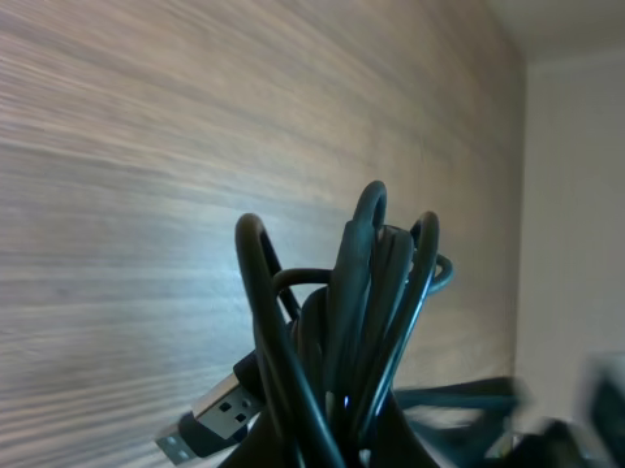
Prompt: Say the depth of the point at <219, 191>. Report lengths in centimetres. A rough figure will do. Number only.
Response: 30

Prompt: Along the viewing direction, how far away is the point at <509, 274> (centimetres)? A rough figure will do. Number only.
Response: 80

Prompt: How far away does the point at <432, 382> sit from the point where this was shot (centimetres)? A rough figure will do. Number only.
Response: 56

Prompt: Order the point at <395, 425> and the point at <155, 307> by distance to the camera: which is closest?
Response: point at <395, 425>

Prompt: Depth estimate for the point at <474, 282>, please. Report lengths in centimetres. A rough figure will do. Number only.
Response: 66

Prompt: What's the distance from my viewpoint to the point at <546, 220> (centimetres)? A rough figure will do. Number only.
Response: 83

